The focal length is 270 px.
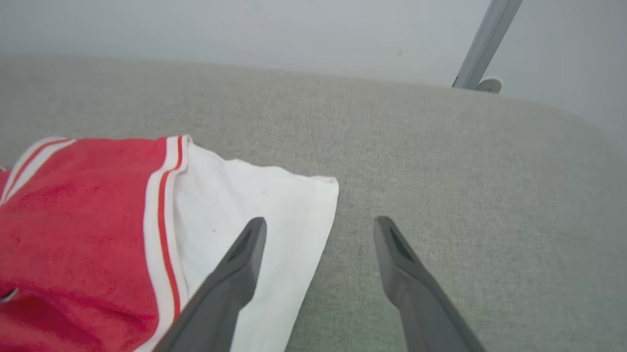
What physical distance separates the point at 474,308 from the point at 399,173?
0.104 metres

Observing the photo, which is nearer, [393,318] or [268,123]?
[393,318]

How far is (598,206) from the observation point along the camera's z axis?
8.37 inches

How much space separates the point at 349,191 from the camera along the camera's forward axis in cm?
20.2

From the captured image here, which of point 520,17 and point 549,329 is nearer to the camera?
point 549,329

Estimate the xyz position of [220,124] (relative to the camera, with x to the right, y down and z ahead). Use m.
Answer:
(-0.084, -0.046, 0.240)

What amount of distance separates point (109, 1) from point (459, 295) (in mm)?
605

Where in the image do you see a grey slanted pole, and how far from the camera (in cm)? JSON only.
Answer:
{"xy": [488, 34], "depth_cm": 40.1}

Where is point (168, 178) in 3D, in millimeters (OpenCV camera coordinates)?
(-97, 2, 179)

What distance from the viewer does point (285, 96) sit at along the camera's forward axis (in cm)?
27.4

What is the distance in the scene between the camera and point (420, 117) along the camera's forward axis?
0.859ft

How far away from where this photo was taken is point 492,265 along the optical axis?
0.175m

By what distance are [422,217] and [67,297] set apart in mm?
215

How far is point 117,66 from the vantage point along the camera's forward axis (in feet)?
1.004

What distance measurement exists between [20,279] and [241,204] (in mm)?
118

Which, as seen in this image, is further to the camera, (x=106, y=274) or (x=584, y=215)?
(x=584, y=215)

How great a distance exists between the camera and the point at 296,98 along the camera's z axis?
272 mm

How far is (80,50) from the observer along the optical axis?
49.4 cm
